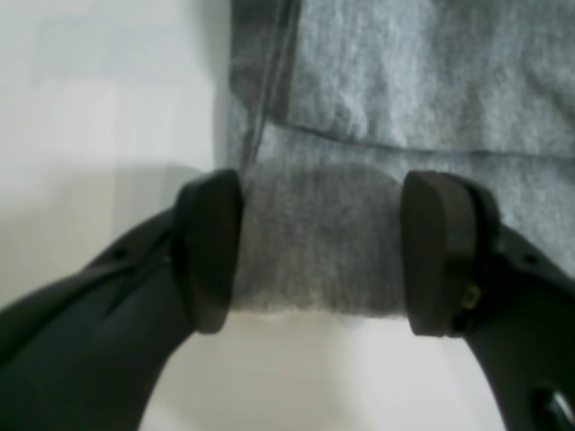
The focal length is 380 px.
From the lens, the spot at [87, 178] is about 13.8 centimeters away.
From the lens, the spot at [302, 366] is about 11.7 centimeters away.
From the lens, the spot at [309, 225] is about 10.7 centimeters away.
